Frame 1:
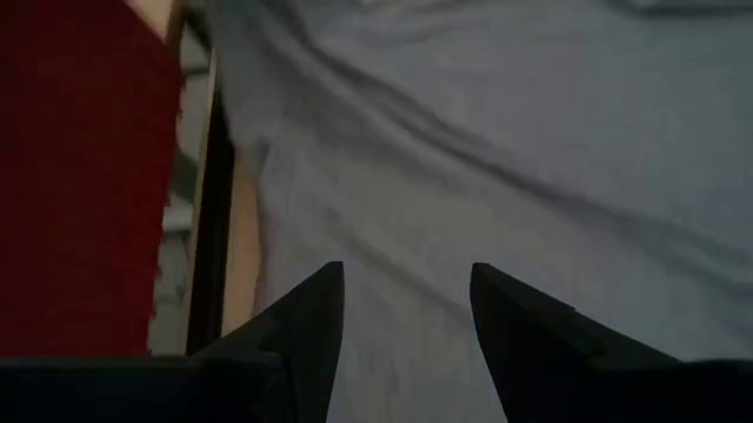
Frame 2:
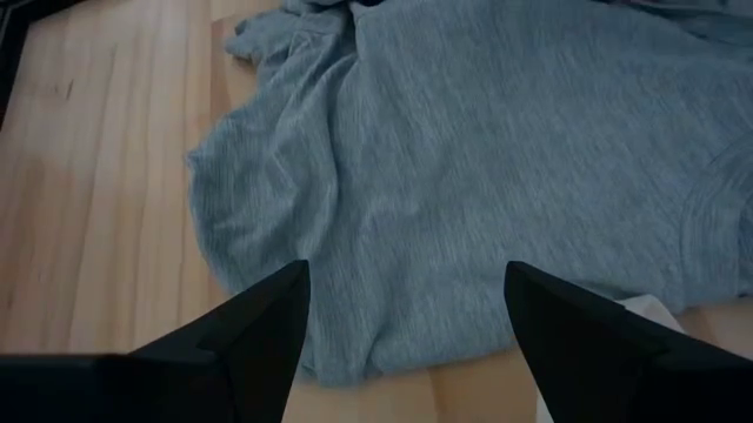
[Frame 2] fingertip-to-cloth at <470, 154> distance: 15.6cm
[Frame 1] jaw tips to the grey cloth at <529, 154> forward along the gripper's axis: 24.0cm
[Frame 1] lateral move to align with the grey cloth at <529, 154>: 12.3cm to the right
